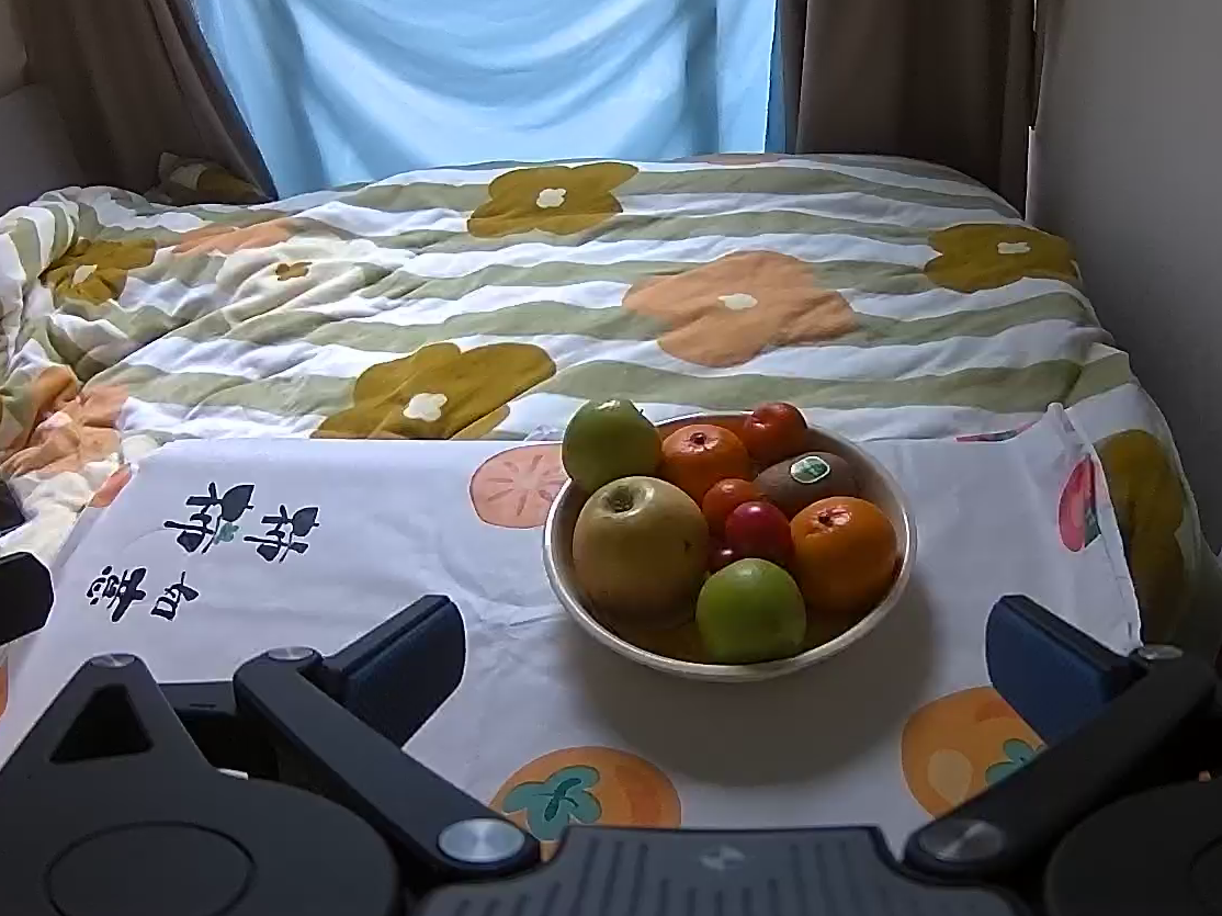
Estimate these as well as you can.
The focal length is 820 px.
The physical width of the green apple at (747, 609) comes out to 5.1 centimetres.
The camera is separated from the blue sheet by 155.7 centimetres.
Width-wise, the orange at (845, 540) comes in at 5.3 centimetres.
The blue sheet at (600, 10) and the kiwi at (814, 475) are 143.6 centimetres apart.
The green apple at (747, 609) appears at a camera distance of 37.5 centimetres.
